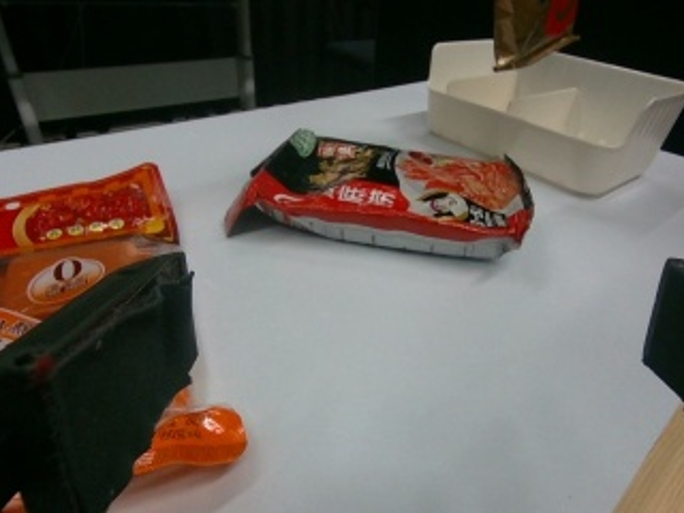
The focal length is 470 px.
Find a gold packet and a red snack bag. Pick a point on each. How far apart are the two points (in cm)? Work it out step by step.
Gold packet: pixel (535, 22), depth: about 34.2 cm
Red snack bag: pixel (375, 195), depth: about 32.2 cm
Offset across the image: about 17.7 cm
Depth offset = 34.2 - 32.2 = 2.0 cm
Straight-line distance = sqrt(offset across the image^2 + depth offset^2) = sqrt(17.7^2 + 2.0^2) = 17.8 cm
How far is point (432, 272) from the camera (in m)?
0.31
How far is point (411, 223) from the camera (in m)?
0.30
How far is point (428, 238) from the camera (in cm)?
30.6
